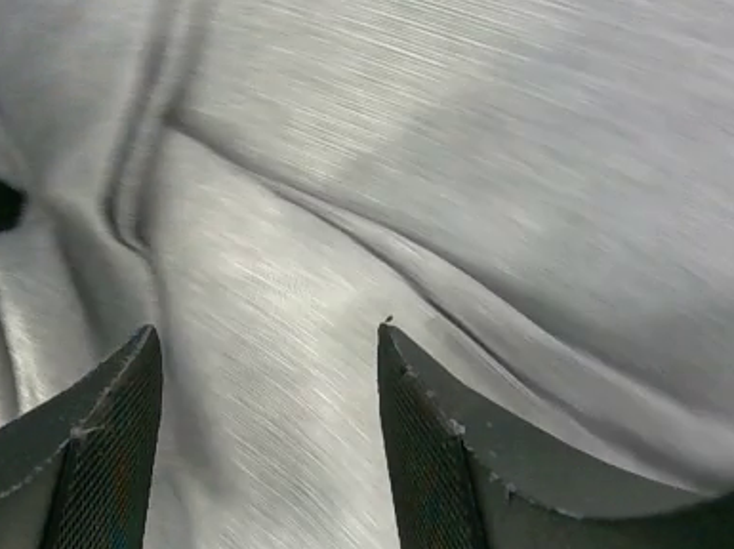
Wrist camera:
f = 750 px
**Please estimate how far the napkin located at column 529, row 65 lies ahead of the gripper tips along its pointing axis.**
Roughly 4.0 centimeters ahead of the tips.

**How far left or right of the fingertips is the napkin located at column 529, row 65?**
I'd say 5.2 centimeters right.

